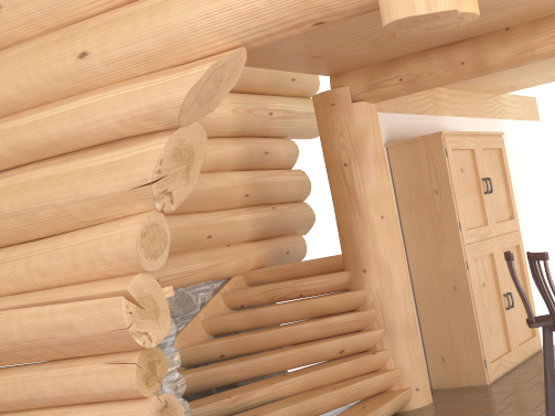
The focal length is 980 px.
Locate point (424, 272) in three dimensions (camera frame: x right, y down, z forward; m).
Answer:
(1.40, 0.61, 9.29)

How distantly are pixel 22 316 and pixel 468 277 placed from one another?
4463 mm

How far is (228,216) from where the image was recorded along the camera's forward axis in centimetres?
909

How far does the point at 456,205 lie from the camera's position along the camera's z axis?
911 centimetres

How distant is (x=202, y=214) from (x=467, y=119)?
4141 mm

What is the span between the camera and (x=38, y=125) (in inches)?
240

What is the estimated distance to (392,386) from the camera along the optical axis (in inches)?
335

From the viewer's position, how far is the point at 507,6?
709 cm

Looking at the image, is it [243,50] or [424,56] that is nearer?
[243,50]

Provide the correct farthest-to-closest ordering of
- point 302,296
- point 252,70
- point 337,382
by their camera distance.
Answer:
point 252,70
point 302,296
point 337,382

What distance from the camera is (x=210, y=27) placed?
5.39 m

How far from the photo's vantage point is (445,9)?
4.69m

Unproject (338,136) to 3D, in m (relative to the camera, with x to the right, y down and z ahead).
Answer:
(0.54, -0.63, 8.68)

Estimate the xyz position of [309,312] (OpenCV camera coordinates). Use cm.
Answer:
(28, 93, 863)

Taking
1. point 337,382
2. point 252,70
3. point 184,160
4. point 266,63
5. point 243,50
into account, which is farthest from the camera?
point 252,70

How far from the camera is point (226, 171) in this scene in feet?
30.7

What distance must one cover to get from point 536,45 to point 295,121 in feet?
10.6

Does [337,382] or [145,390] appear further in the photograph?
[337,382]

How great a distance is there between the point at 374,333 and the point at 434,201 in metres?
1.48

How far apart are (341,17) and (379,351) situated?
13.4ft

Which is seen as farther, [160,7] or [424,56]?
[424,56]

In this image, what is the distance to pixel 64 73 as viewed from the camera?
19.5ft

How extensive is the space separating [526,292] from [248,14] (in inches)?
247
